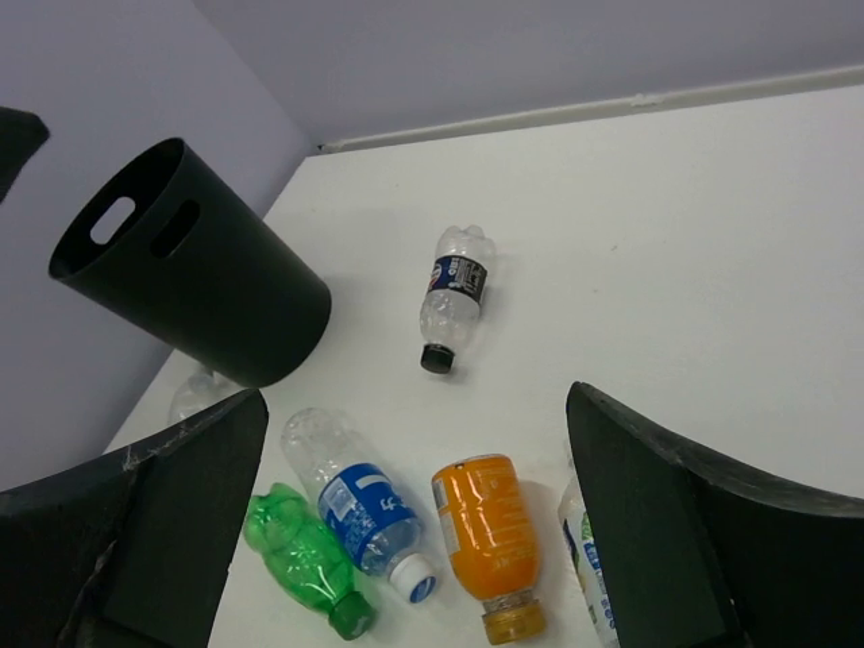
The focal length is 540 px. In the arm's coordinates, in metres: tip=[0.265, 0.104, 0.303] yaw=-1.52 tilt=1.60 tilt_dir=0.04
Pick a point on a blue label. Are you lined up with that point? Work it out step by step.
Blue label: pixel (354, 504)
Where the gripper would land if lowered vertically: (643, 617)
Error right in the image ≈ -0.187 m
Error up in the image ≈ 0.091 m
Image right, in the arm's axes = (cos(yaw), sin(yaw)) = (cos(-1.52), sin(-1.52)) = (0.051, -0.999)
Image up, in the arm's axes = (-sin(yaw), cos(yaw)) = (0.999, 0.051)
Move = error right · image right + error up · image up = -0.187 · (0.051, -0.999) + 0.091 · (0.999, 0.051) = (0.081, 0.191) m
Target = tip + move = (0.265, 0.104) + (0.081, 0.191) = (0.346, 0.295) m
Distance to move = √(0.081² + 0.191²) = 0.207 m
Lined up (within 0.02 m)? 0.207 ≥ 0.02, so no
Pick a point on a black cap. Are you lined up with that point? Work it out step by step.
Black cap: pixel (438, 359)
Where the gripper would land if lowered vertically: (643, 617)
Error right in the image ≈ -0.123 m
Error up in the image ≈ 0.226 m
Image right, in the arm's axes = (cos(yaw), sin(yaw)) = (cos(-1.52), sin(-1.52)) = (0.051, -0.999)
Image up, in the arm's axes = (-sin(yaw), cos(yaw)) = (0.999, 0.051)
Move = error right · image right + error up · image up = -0.123 · (0.051, -0.999) + 0.226 · (0.999, 0.051) = (0.220, 0.134) m
Target = tip + move = (0.265, 0.104) + (0.220, 0.134) = (0.485, 0.238) m
Distance to move = √(0.220² + 0.134²) = 0.258 m
Lined up (within 0.02 m)? 0.258 ≥ 0.02, so no
